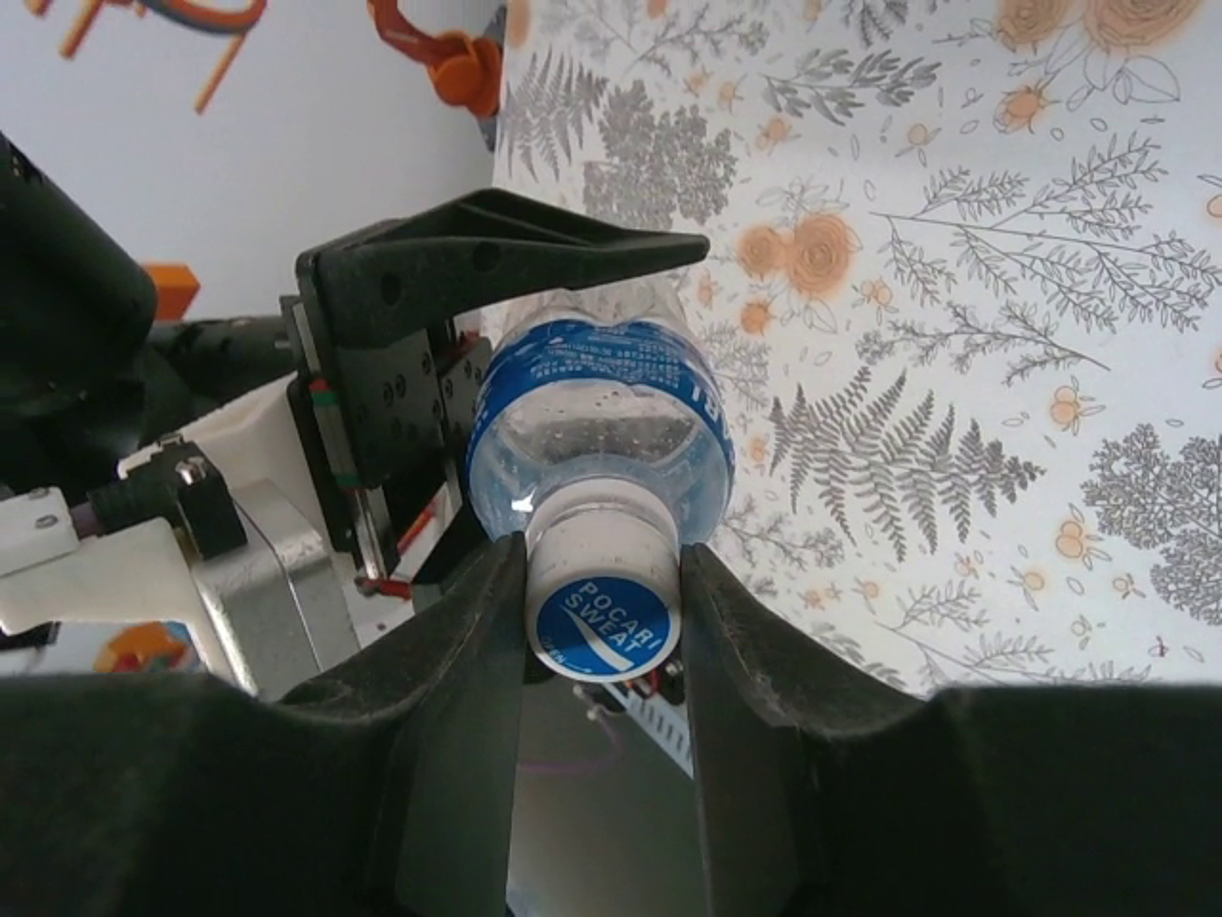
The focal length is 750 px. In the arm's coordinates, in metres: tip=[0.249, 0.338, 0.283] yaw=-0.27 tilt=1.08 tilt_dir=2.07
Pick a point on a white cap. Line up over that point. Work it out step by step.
White cap: pixel (600, 535)
Going straight down, the gripper lands at: (605, 552)
Gap right in the picture: about 0.007 m
Gap up in the picture: about 0.007 m
Picture right, in the arm's axes = (cos(yaw), sin(yaw)) = (cos(-0.27), sin(-0.27)) = (0.964, -0.267)
Picture up, in the arm's axes = (-sin(yaw), cos(yaw)) = (0.267, 0.964)
Move = gap right * picture right + gap up * picture up = 0.007 * (0.964, -0.267) + 0.007 * (0.267, 0.964) = (0.009, 0.005) m
Target = tip + move = (0.249, 0.338) + (0.009, 0.005) = (0.258, 0.343) m
Distance to move = sqrt(0.009^2 + 0.005^2) = 0.010 m
Already lined up (within 0.02 m)? 0.010 < 0.02, so yes
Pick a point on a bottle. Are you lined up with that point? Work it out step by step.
Bottle: pixel (600, 457)
Going straight down, the gripper lands at: (605, 552)
Gap right in the picture: about -0.018 m
Gap up in the picture: about 0.016 m
Picture right, in the arm's axes = (cos(yaw), sin(yaw)) = (cos(-0.27), sin(-0.27)) = (0.964, -0.267)
Picture up, in the arm's axes = (-sin(yaw), cos(yaw)) = (0.267, 0.964)
Move = gap right * picture right + gap up * picture up = -0.018 * (0.964, -0.267) + 0.016 * (0.267, 0.964) = (-0.013, 0.020) m
Target = tip + move = (0.249, 0.338) + (-0.013, 0.020) = (0.236, 0.358) m
Distance to move = sqrt((-0.013)^2 + 0.020^2) = 0.024 m
Lined up (within 0.02 m)? 0.024 >= 0.02, so no
